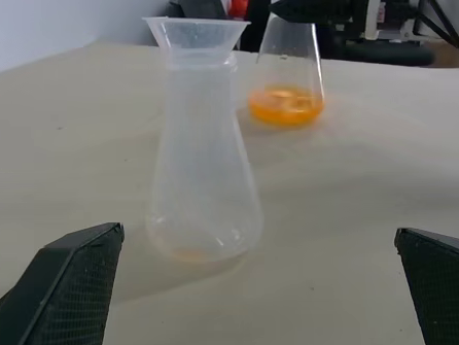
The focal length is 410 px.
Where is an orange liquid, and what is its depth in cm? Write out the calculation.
Position in the image: (285, 106)
Opposite edges: (249, 105), (323, 105)
Apparent size = 323 - 249 = 74 px
True size: about 8.6 cm
Distance from the camera = focal length * true size / apparent size = 410 * 8.6 / 74 = 47.6 cm
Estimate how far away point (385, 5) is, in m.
0.34
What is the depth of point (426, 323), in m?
0.09
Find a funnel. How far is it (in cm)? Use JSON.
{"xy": [218, 37], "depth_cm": 22.1}
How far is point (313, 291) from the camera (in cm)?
25.7
